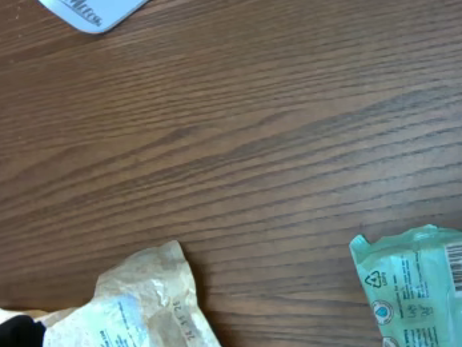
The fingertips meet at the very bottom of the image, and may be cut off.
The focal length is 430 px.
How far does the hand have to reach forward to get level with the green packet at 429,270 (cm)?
12.0 cm
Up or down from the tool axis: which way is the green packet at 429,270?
down
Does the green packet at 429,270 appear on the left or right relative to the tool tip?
right
